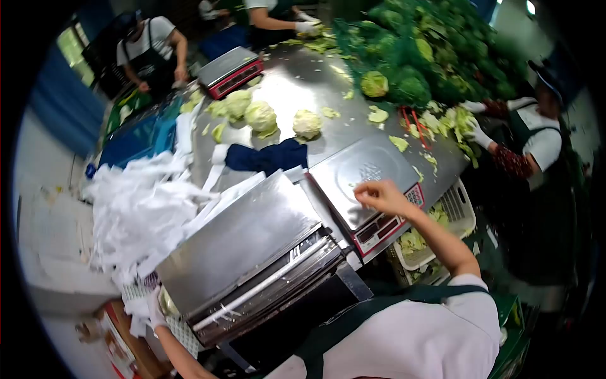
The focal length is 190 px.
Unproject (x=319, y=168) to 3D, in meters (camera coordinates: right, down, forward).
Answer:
(0.030, -0.076, 0.572)

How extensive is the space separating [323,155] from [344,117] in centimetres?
20.5

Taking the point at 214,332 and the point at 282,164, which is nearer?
the point at 214,332

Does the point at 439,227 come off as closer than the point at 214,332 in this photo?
Yes

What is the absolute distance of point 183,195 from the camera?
1.839 ft

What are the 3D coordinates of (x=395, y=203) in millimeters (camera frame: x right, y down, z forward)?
(167, 18, 354)

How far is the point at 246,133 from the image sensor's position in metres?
0.738

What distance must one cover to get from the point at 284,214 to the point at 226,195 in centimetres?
26.6

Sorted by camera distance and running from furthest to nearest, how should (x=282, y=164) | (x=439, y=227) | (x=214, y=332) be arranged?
(x=282, y=164), (x=214, y=332), (x=439, y=227)

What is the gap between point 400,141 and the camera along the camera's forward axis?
712 millimetres

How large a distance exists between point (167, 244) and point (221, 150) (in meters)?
0.386

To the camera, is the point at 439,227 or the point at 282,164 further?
the point at 282,164

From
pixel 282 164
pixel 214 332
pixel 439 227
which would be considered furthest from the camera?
pixel 282 164

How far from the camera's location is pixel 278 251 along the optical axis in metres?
0.444

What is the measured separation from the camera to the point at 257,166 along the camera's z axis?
0.655 meters

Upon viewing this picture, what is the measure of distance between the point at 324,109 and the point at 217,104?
1.616 ft

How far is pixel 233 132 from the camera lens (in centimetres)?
74.4

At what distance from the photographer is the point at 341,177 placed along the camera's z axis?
56.0 cm

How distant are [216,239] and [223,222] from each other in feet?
0.163

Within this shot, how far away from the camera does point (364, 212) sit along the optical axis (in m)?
0.525

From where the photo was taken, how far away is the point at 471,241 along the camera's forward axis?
124.2 centimetres

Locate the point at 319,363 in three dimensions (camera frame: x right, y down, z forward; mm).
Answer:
(15, 255, 210)

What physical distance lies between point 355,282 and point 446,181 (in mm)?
566
